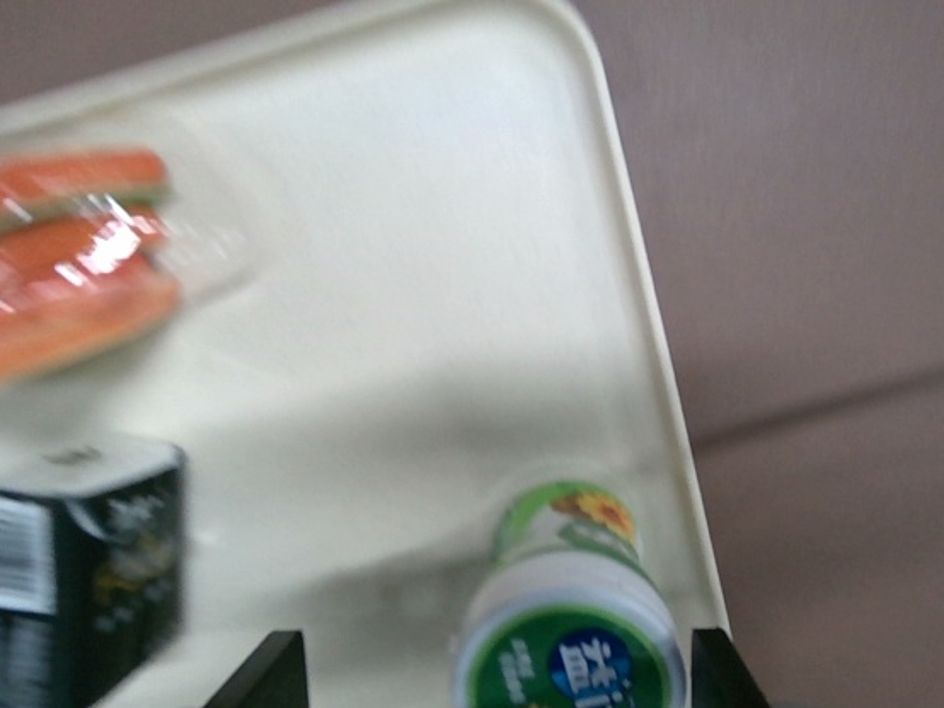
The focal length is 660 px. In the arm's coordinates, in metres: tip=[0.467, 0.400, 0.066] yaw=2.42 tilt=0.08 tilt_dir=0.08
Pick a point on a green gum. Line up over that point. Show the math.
Green gum: pixel (569, 659)
Where the gripper would land: (504, 636)
Offset right in the image ≈ 0.016 m
Offset up in the image ≈ 0.000 m
Image right, in the arm's axes = (cos(yaw), sin(yaw)) = (cos(2.42), sin(2.42)) = (-0.751, 0.661)
Image up, in the arm's axes = (-sin(yaw), cos(yaw)) = (-0.661, -0.751)
Move = offset right * image right + offset up * image up = 0.016 * (-0.751, 0.661) + 0.000 * (-0.661, -0.751) = (-0.012, 0.011) m
Goal = tip + move = (0.467, 0.400) + (-0.012, 0.011) = (0.455, 0.411) m
Length of the move = sqrt((-0.012)^2 + 0.011^2) = 0.016 m
Lined up before moving (within 0.02 m)? 0.016 < 0.02, so yes
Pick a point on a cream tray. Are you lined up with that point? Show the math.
Cream tray: pixel (421, 307)
Where the gripper would land: (504, 636)
Offset right in the image ≈ -0.034 m
Offset up in the image ≈ 0.074 m
Image right, in the arm's axes = (cos(yaw), sin(yaw)) = (cos(2.42), sin(2.42)) = (-0.751, 0.661)
Image up, in the arm's axes = (-sin(yaw), cos(yaw)) = (-0.661, -0.751)
Move = offset right * image right + offset up * image up = -0.034 * (-0.751, 0.661) + 0.074 * (-0.661, -0.751) = (-0.023, -0.078) m
Goal = tip + move = (0.467, 0.400) + (-0.023, -0.078) = (0.444, 0.322) m
Length of the move = sqrt((-0.023)^2 + (-0.078)^2) = 0.081 m
Lined up (within 0.02 m)? 0.081 >= 0.02, so no
